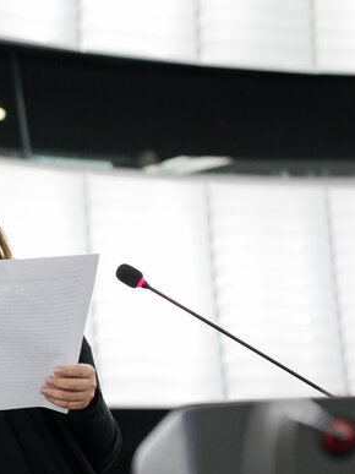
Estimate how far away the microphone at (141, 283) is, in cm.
391.2
